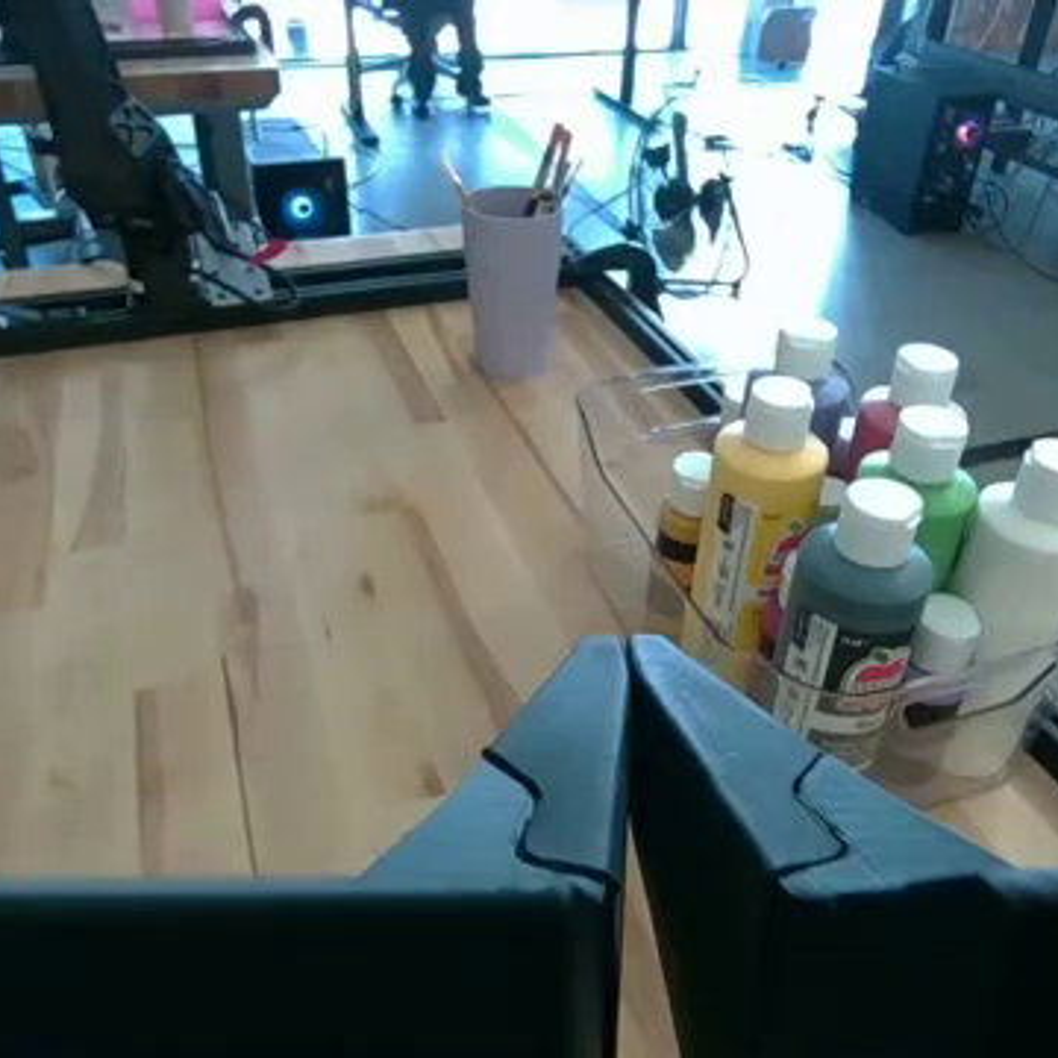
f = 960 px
From this photo, how wide is the purple cup? Measure in mm. Return JSON.
=> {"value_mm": 66}
Work out how long the purple cup is. Measure in mm. Return JSON.
=> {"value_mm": 141}
What's the distance from my viewpoint to the pink bottle @ x=924, y=371? Measure in mm. Return JSON.
=> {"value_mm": 419}
